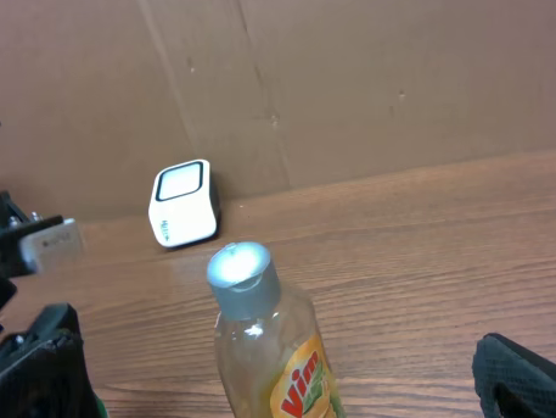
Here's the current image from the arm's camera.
(1) I want to know how far the surface at x=175, y=150 is from the surface at x=505, y=56.
[A] 51 cm [B] 95 cm [C] 180 cm
Solution: A
(2) How much larger is the depth of the surface at x=69, y=199 than that of the surface at x=197, y=161?
[A] 11 cm [B] 16 cm [C] 7 cm [D] 23 cm
Solution: B
(3) Is the surface at x=175, y=150 located more distant from the camera compared to the surface at x=505, y=56?
[A] No [B] Yes
Solution: B
(4) please estimate depth for the surface at x=402, y=328
[A] 33 cm [B] 65 cm
Solution: A
